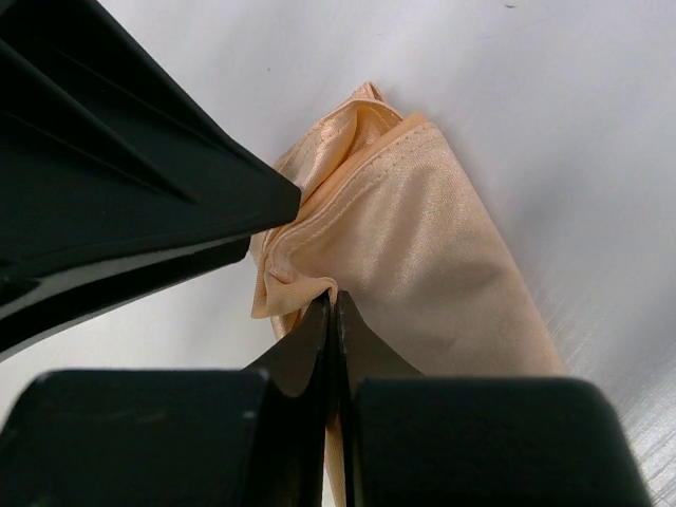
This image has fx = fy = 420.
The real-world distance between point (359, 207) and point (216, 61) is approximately 11.8cm.
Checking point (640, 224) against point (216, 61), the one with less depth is point (640, 224).
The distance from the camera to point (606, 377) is 11.9cm.
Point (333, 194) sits 13.9cm from the camera.
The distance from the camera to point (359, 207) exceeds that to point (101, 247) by 5.7cm.
